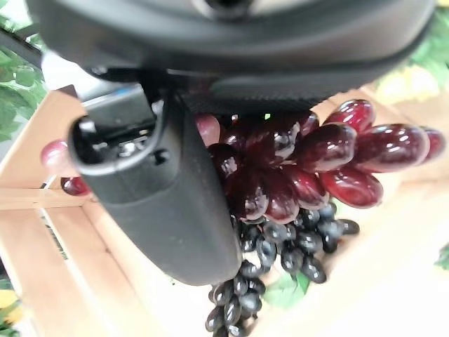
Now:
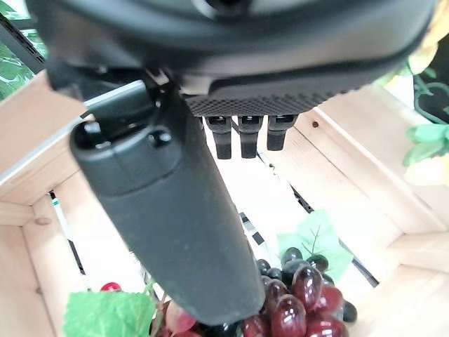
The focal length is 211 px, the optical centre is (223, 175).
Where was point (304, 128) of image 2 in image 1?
hidden
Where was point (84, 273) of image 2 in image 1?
hidden
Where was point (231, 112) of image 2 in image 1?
on the gripper
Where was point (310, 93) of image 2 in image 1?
on the gripper
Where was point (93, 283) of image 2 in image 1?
hidden
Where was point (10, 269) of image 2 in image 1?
[83, 238]
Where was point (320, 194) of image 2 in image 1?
hidden
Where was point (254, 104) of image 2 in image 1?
on the gripper
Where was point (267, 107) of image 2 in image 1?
on the gripper
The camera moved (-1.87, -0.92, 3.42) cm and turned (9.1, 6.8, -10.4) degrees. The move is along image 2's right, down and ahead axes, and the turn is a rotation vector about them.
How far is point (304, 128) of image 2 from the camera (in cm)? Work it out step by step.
Match in image 1: hidden, so can't triangulate
Estimated depth ≈ 24.5 cm
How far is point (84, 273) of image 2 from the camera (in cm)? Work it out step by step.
Match in image 1: hidden, so can't triangulate
Estimated depth ≈ 24.3 cm
